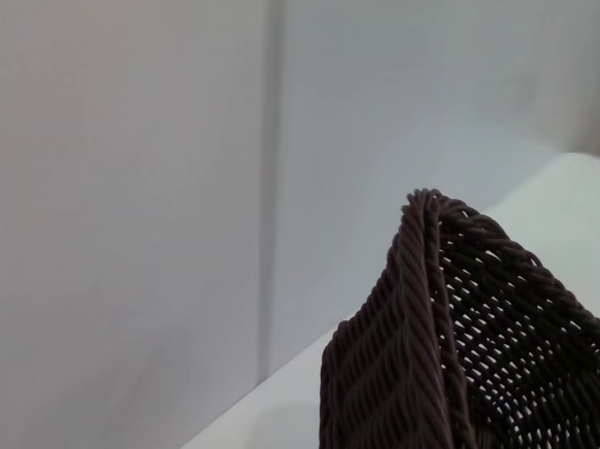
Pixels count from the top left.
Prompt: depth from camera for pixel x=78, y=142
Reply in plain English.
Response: Maybe 302mm.

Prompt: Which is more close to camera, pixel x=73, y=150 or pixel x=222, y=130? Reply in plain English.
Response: Pixel x=73, y=150, by the look of it.

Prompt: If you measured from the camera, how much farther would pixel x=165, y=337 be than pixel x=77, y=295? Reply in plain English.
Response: Something like 67mm.

